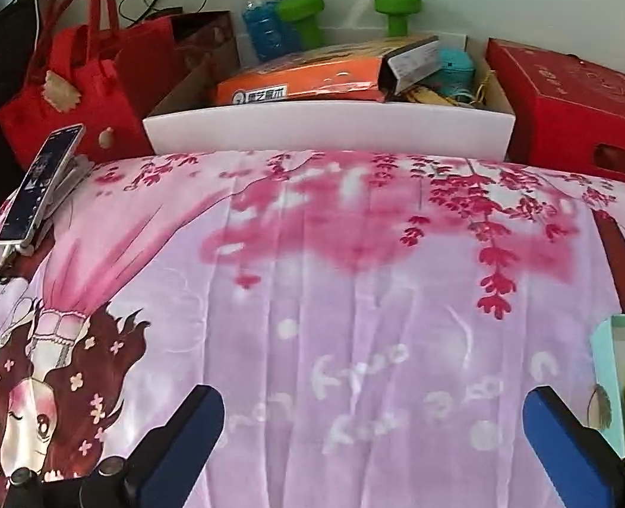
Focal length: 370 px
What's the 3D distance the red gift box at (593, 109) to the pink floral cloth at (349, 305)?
roughly 38.1 cm
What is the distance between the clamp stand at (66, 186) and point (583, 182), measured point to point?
roughly 58.5 cm
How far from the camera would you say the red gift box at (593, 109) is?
roughly 31.7 cm
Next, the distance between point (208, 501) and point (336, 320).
roughly 13.5 cm
